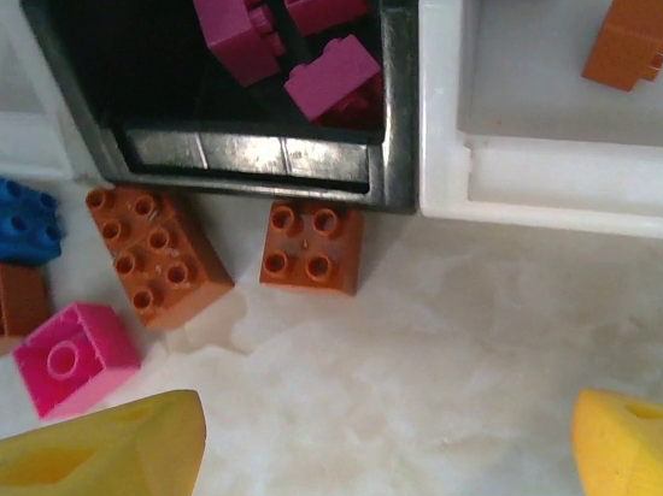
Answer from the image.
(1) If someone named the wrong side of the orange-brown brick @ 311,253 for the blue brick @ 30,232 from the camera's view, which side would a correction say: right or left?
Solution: left
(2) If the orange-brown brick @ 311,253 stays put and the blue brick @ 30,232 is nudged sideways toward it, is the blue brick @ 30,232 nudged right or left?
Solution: right
